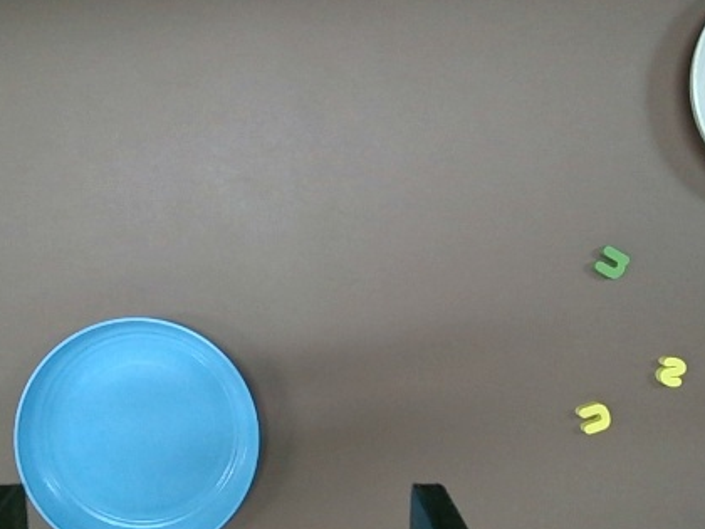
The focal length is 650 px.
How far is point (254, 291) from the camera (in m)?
0.55
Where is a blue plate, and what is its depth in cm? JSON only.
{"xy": [135, 422], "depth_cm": 54.2}
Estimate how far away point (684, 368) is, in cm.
54.3
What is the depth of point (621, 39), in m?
0.55
